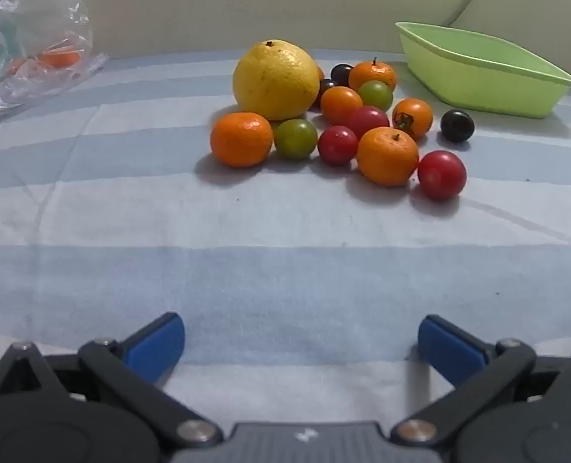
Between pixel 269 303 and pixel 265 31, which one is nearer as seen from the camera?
pixel 269 303

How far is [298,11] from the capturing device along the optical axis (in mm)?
415

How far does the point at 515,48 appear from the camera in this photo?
0.361m

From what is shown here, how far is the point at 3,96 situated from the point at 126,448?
16.23 inches

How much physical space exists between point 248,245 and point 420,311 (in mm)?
87

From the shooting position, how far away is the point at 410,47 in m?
0.340

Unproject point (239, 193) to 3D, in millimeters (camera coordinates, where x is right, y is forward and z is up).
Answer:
(-26, 211, 22)

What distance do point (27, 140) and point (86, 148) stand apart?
8.3cm

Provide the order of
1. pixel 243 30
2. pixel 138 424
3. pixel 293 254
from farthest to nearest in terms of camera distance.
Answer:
pixel 243 30 > pixel 293 254 > pixel 138 424

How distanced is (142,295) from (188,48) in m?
0.392

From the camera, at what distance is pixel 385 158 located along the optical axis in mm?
204

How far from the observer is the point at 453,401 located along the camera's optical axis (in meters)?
0.065

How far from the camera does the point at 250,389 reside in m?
0.132

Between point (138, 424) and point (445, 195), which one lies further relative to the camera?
point (445, 195)

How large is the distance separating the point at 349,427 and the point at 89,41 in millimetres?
500

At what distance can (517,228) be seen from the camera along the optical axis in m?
0.190

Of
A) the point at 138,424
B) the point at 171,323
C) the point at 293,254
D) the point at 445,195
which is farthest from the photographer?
the point at 445,195

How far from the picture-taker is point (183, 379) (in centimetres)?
13.4

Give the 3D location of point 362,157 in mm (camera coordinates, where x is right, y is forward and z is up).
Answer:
(45, 212, 43)

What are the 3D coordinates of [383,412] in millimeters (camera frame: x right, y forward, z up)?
(36, 124, -68)

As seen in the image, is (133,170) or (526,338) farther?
(133,170)

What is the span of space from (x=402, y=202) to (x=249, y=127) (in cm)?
9.9

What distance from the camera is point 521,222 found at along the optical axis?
194 mm
